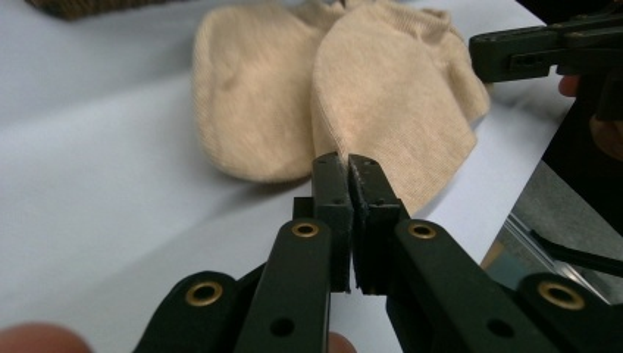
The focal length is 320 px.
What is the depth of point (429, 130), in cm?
12.5
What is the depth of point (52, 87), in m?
0.105
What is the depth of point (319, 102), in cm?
10.8
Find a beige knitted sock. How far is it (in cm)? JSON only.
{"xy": [398, 93], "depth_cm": 13.0}
